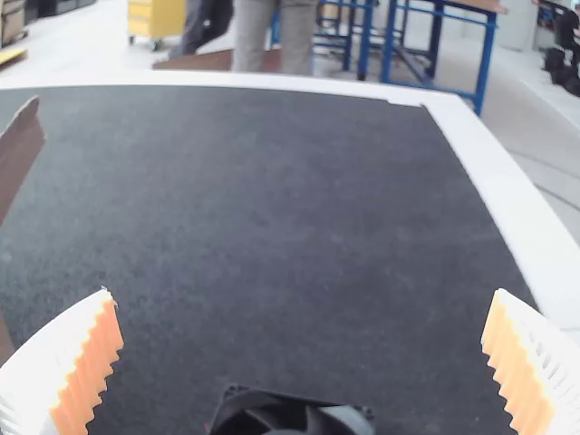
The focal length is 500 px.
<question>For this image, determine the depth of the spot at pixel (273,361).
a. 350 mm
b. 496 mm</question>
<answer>a.</answer>
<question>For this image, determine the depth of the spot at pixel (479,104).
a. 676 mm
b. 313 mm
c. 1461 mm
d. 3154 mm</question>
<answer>d.</answer>
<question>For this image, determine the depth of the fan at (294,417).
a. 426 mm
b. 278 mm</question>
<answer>b.</answer>
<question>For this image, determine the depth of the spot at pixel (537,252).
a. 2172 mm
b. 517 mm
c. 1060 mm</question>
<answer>b.</answer>
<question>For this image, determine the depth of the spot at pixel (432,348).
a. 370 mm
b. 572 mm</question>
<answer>a.</answer>
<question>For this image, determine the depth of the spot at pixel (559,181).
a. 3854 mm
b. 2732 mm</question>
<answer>b.</answer>
